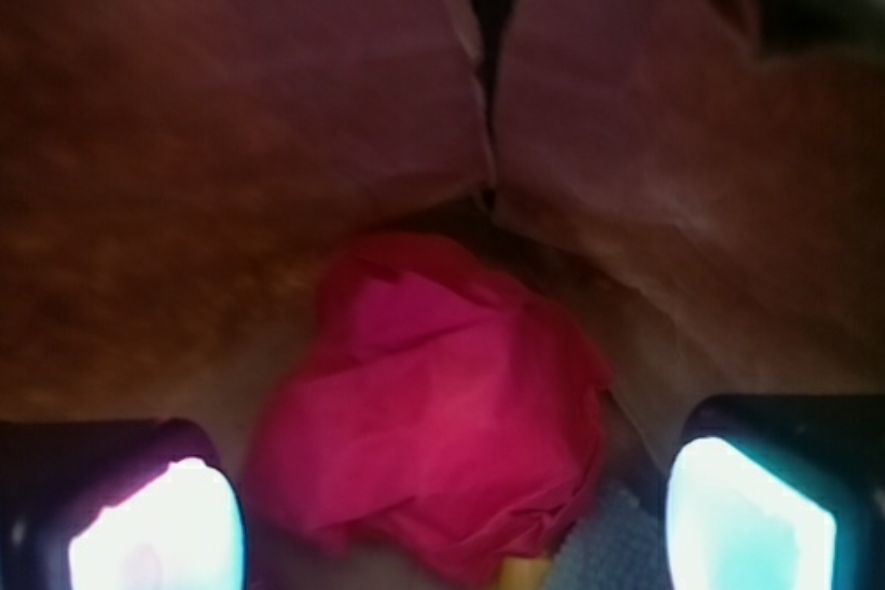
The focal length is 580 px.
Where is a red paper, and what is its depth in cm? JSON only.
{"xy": [436, 427], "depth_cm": 8.4}
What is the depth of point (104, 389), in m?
0.124
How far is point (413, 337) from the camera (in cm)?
8.8
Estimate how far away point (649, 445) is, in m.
0.113
